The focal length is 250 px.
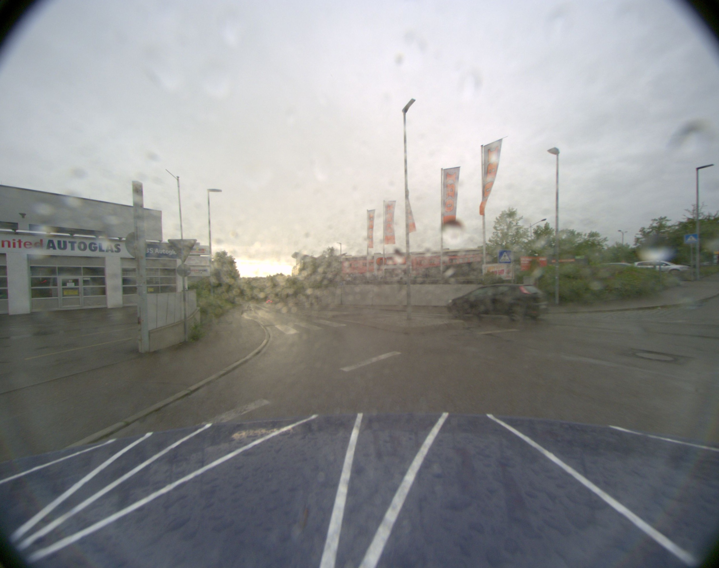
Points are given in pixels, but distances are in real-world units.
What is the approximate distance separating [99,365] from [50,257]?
17221 mm

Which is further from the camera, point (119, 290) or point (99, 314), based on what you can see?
point (119, 290)

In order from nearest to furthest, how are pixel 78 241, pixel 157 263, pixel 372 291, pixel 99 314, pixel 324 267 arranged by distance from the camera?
pixel 99 314 → pixel 78 241 → pixel 157 263 → pixel 372 291 → pixel 324 267

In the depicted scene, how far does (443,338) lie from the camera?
24.3 ft

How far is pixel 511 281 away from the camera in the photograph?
562 inches

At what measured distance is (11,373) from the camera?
496 cm

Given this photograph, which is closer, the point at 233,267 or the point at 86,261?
the point at 86,261

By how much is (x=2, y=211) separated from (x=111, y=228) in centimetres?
699

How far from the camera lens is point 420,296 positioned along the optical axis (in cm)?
2055

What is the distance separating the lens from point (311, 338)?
8.93 meters

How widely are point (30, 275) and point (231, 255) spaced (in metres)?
54.2

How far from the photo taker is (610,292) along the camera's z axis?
42.1ft

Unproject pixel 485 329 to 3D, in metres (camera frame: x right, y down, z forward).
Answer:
(4.29, 1.47, 8.73)

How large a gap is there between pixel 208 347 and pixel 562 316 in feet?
37.5

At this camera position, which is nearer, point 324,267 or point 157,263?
point 157,263

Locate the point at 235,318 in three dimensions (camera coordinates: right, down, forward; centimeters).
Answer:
(-1045, 262, 2107)

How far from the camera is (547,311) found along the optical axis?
869 centimetres

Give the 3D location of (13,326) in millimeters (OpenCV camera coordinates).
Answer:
(-16293, 1831, 11852)

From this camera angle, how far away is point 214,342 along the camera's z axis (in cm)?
869

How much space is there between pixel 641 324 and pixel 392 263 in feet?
190

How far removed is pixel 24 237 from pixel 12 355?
1436 cm

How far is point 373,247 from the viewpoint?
28.5 meters

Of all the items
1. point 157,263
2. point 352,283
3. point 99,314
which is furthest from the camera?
point 352,283
